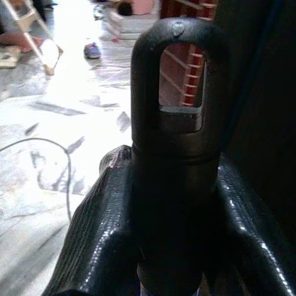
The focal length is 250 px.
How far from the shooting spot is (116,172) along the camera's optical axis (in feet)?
0.229

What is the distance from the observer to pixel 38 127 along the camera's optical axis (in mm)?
1326

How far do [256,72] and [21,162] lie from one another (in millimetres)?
1042

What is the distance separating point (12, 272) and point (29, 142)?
633 millimetres

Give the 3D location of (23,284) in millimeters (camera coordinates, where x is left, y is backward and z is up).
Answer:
(375, -754, -411)

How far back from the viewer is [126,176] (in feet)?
0.225

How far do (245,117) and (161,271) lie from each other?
0.487 metres

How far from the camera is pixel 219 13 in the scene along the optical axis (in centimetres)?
39.9

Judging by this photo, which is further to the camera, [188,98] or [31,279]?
[31,279]

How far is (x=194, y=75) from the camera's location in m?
0.466

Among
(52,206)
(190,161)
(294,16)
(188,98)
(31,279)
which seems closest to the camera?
(190,161)

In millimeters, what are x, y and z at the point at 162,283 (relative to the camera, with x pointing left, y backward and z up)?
(-4, -76, -41)

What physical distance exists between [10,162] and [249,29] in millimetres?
1091

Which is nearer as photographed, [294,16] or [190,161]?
[190,161]

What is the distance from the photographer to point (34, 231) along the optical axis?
2.889ft

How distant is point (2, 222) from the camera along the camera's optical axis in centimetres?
89.4

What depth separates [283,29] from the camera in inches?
15.68
